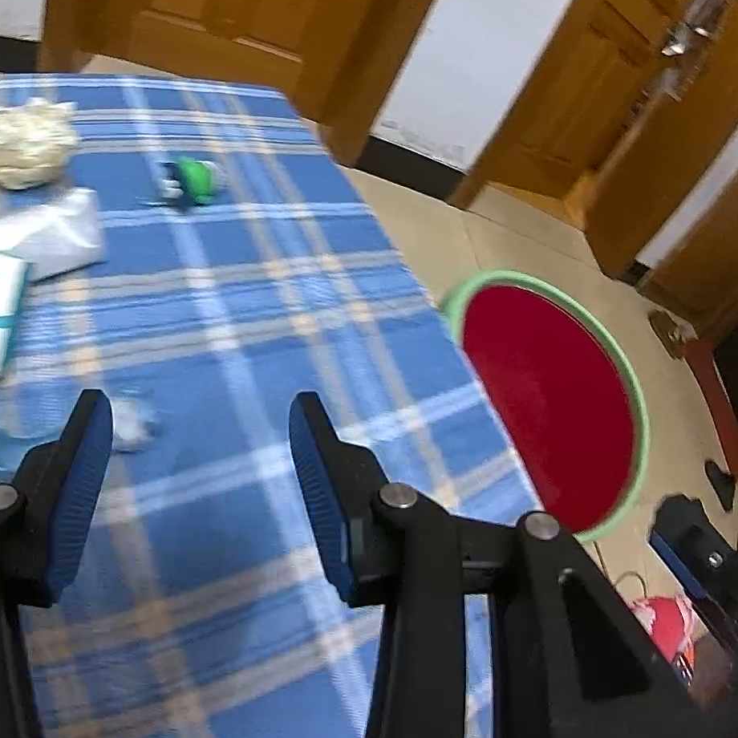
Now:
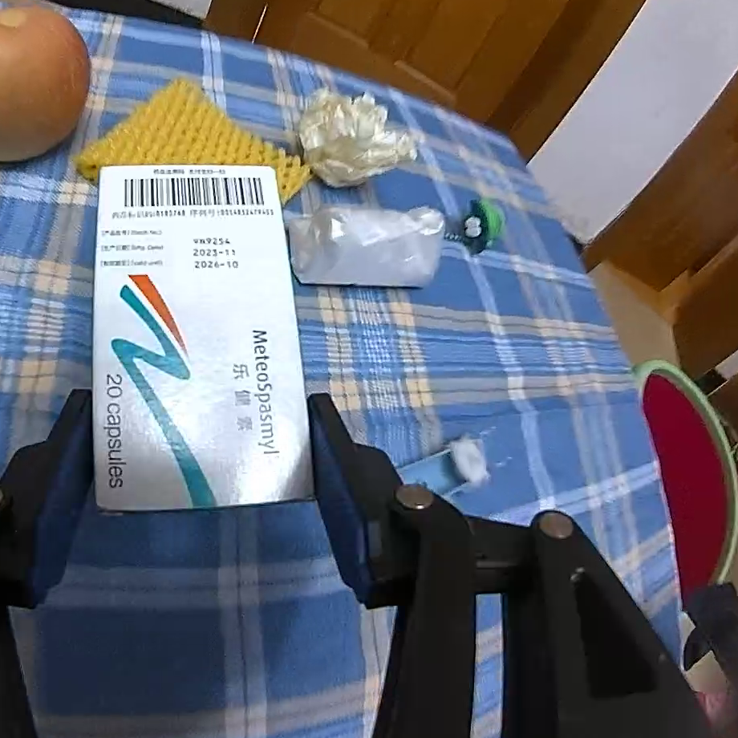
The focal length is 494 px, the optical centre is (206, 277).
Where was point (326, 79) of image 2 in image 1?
[47, 87]
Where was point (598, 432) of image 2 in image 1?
[362, 366]
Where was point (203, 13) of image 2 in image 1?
[38, 36]
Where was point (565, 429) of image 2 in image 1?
[300, 370]
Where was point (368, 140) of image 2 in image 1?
[20, 142]
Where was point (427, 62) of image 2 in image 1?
[266, 33]
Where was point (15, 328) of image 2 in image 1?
out of view
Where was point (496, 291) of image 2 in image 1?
[208, 245]
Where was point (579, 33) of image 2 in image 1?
out of view
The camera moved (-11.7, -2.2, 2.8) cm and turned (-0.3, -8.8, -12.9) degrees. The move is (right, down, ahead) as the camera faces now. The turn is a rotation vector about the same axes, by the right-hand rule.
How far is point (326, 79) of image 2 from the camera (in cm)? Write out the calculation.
Match in image 1: (47, 87)
Lens distortion: too large to triangulate
Depth by eye ~ 32.4 cm
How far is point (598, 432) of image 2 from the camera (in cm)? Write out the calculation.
Match in image 1: (362, 366)
Lens distortion: too large to triangulate
Depth by eye ~ 20.4 cm
